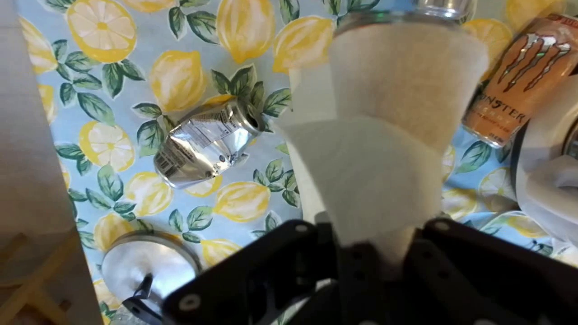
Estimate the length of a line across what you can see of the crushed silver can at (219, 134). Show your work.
True size ~ 15.1 cm
Endpoints: (155, 169), (258, 114)
Apparent size = sqrt((258 - 155)**2 + (169 - 114)**2) = 117 px
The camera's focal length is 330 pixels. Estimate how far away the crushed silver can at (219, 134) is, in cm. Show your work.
Depth = focal length * true size / apparent size = 330 * 15.1 / 117 = 42.6 cm
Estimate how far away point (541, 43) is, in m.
0.371
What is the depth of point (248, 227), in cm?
52.5
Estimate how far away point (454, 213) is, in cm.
50.2
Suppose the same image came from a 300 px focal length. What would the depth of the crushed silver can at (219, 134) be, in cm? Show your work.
Depth = focal length * true size / apparent size = 300 * 15.1 / 117 = 38.7 cm
